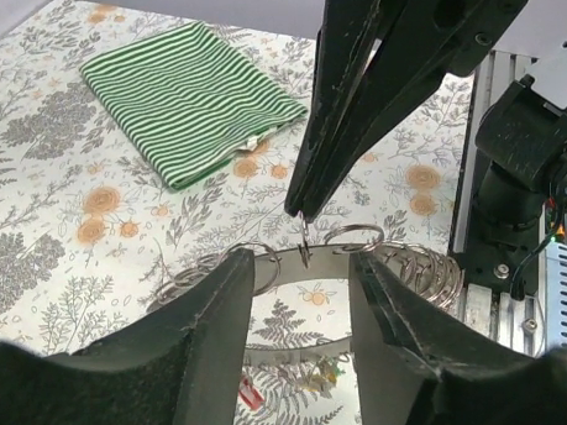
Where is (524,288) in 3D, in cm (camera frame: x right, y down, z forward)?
(22.5, 7.1, 43.5)

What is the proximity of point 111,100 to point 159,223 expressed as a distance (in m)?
0.22

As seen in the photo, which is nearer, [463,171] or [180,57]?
[463,171]

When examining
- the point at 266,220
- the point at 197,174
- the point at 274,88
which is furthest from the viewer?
the point at 274,88

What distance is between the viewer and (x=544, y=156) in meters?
0.38

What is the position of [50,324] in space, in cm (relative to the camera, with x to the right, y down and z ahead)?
(-20.8, 10.0, 44.2)

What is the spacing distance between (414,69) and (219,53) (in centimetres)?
59.4

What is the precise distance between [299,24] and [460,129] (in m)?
0.33

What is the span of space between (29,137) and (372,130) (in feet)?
1.84

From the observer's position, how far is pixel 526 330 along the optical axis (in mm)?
418

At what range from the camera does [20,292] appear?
0.46 metres

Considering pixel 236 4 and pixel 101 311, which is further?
pixel 236 4

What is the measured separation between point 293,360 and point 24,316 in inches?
9.75

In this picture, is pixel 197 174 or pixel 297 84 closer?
pixel 197 174

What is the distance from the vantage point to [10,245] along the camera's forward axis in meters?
0.50

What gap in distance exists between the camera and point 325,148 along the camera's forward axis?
0.15 m

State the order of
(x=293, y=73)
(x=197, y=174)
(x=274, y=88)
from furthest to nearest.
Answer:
1. (x=293, y=73)
2. (x=274, y=88)
3. (x=197, y=174)

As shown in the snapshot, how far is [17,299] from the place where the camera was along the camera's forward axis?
459 millimetres

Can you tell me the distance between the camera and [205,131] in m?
0.58

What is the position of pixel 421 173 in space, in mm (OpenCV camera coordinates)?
(159, -45, 542)

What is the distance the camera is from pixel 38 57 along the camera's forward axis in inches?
28.06

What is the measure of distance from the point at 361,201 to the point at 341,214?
0.03 metres

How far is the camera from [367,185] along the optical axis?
21.01 inches
